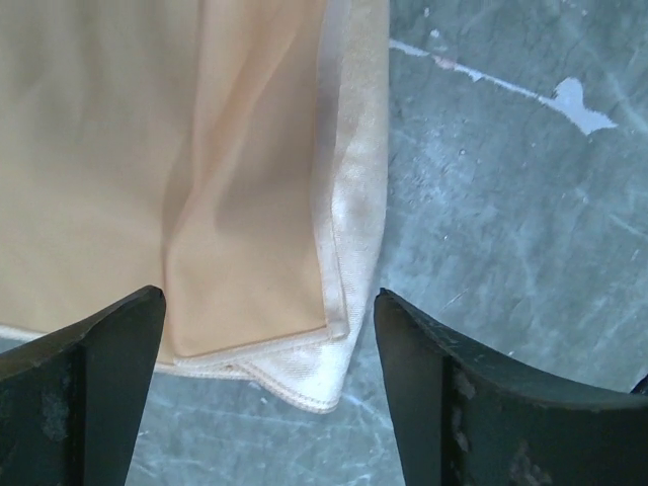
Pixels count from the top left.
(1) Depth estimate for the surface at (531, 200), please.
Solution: The surface at (531, 200) has a depth from the camera of 21.6 centimetres.
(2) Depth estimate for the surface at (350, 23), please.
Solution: The surface at (350, 23) has a depth from the camera of 17.8 centimetres.
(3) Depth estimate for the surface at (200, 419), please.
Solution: The surface at (200, 419) has a depth from the camera of 26.1 centimetres.
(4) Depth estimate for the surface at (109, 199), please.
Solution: The surface at (109, 199) has a depth from the camera of 20.1 centimetres.
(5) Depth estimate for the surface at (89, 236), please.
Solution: The surface at (89, 236) has a depth from the camera of 20.7 centimetres.
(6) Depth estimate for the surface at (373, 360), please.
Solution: The surface at (373, 360) has a depth from the camera of 25.0 centimetres.
